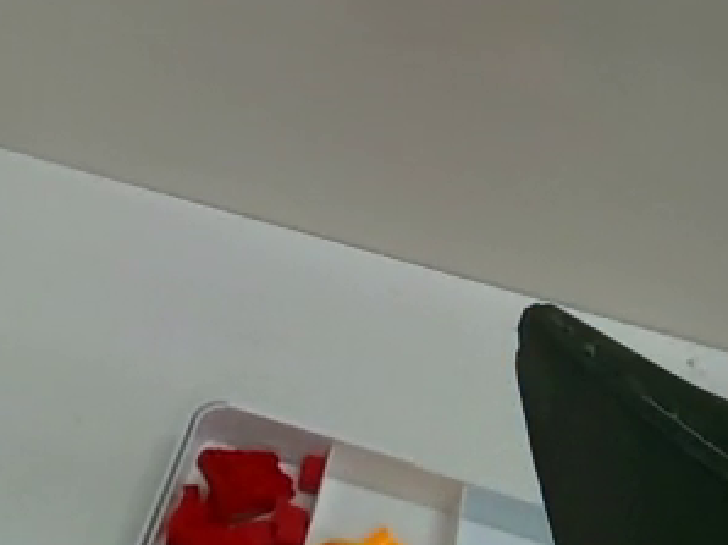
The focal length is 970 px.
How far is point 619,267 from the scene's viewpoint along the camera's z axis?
0.691m

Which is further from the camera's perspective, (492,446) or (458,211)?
(458,211)

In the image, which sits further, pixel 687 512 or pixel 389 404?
pixel 389 404

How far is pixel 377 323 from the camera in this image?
0.686 meters

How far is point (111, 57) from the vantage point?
63.7 centimetres

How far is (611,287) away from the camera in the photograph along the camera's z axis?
2.316 feet

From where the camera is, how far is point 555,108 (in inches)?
23.66

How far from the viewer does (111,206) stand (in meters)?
0.712

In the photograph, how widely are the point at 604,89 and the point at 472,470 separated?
248 millimetres

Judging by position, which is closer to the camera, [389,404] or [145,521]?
[145,521]

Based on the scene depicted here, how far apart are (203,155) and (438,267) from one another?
19.2 cm

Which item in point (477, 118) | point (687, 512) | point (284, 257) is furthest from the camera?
point (284, 257)

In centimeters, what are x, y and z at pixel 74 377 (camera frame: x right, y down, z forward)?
(-18.6, 6.7, 61.0)

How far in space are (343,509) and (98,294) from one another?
22.3 centimetres

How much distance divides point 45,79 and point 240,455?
0.307m

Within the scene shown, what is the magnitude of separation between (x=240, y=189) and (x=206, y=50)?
0.123 m

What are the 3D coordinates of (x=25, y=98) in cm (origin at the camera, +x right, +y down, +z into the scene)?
(-24.7, -12.7, 68.0)

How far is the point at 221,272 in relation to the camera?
0.690m

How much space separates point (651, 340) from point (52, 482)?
428 millimetres

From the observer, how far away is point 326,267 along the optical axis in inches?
27.98

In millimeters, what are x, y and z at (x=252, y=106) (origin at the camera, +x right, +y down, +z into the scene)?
(-76, -112, 645)

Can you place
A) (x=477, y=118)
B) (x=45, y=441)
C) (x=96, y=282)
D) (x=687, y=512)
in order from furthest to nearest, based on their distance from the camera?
1. (x=96, y=282)
2. (x=477, y=118)
3. (x=45, y=441)
4. (x=687, y=512)

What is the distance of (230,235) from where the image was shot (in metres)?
0.715
